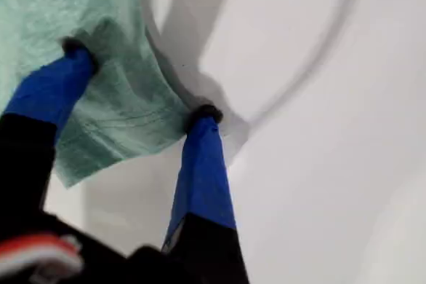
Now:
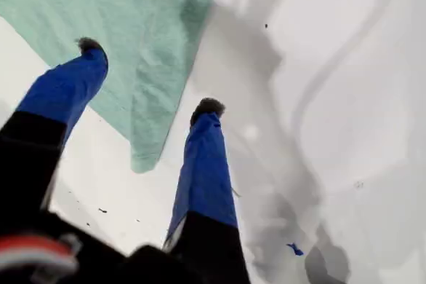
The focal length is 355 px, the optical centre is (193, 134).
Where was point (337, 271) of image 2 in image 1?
out of view
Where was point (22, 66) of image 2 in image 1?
out of view
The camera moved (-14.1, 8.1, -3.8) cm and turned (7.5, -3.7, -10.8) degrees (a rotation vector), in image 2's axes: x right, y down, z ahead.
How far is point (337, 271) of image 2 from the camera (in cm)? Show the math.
In image 1: out of view, so can't triangulate
Depth by eye ≈ 30.3 cm
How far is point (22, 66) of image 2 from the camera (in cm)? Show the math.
In image 1: out of view, so can't triangulate
Depth by eye ≈ 39.0 cm
